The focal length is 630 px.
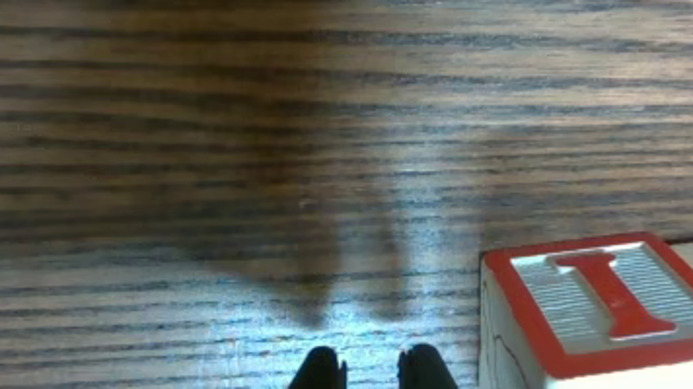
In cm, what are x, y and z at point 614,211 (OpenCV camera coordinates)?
(4.4, 0.3, 10.2)

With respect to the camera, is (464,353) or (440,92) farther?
(464,353)

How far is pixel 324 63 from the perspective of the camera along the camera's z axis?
8.7cm

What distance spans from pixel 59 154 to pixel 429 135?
5.3cm

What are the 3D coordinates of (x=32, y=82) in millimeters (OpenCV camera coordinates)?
(-42, -15, 85)

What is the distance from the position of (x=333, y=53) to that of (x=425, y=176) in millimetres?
24

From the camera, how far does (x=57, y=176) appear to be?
0.091 meters

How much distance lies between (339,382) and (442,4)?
0.053 meters

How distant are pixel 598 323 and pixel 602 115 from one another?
31mm

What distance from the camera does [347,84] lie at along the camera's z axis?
0.089m

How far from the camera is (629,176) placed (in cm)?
10.0

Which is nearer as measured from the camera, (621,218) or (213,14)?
(213,14)

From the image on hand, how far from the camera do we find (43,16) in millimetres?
81

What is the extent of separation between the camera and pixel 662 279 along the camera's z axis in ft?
0.305

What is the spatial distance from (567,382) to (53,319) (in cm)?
7.7

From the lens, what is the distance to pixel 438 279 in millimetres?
105

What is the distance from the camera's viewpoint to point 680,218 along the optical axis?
10.4 cm

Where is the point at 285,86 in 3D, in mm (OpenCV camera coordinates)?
(-9, -15, 88)

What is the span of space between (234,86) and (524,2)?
4.2 cm

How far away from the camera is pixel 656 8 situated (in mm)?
88

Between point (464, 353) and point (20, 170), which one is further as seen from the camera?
point (464, 353)
